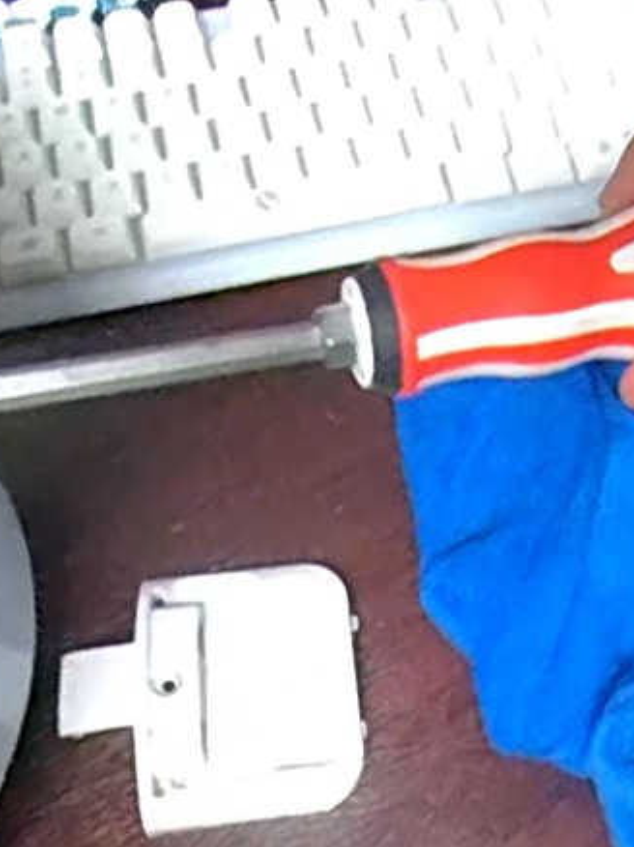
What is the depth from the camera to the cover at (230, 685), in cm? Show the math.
Opposite edges: (57, 700), (361, 700)
Real size across the view: about 8.5 cm
Size in pixels = 361 - 57 = 304 px
Focal length: about 1150 px
Depth = focal length * real size / size in pixels = 1150 * 8.5 / 304 = 32.2 cm
